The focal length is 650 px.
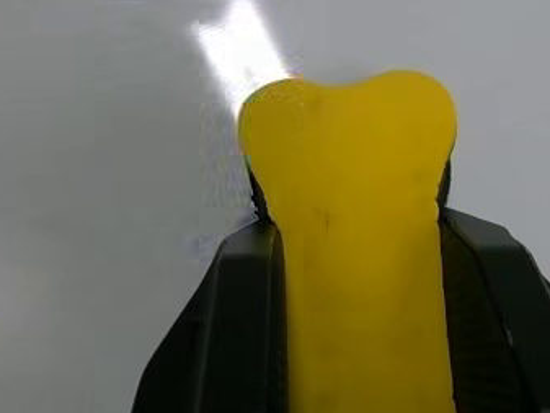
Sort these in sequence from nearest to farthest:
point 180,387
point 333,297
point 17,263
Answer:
point 180,387 < point 333,297 < point 17,263

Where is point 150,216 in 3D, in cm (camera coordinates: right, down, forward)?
(-2.3, 0.2, 12.0)

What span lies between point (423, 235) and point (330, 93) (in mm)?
28

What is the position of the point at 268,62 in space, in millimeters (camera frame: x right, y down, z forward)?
(-1, -29, 129)

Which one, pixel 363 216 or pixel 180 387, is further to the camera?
pixel 363 216

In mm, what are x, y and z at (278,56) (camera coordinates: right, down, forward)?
(1, -30, 129)

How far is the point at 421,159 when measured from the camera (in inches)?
3.81

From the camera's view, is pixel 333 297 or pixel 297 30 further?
pixel 297 30

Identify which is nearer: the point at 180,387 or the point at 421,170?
the point at 180,387

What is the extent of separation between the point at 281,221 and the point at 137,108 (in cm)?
4.9

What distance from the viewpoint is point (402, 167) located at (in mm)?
96

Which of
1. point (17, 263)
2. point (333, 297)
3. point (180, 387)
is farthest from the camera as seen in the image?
point (17, 263)

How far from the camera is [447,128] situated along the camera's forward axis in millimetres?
100

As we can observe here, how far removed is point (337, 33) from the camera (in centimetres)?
13.1

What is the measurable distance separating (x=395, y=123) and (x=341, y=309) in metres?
0.031

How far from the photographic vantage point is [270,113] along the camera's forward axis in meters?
0.101

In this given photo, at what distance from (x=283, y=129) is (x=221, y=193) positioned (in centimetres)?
2.6

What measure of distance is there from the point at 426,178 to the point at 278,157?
0.073ft

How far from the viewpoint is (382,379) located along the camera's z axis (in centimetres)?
8.2

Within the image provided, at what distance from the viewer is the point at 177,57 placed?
129mm

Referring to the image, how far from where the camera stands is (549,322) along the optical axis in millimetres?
68

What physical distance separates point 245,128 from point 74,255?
41 millimetres

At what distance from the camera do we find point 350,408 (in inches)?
3.21
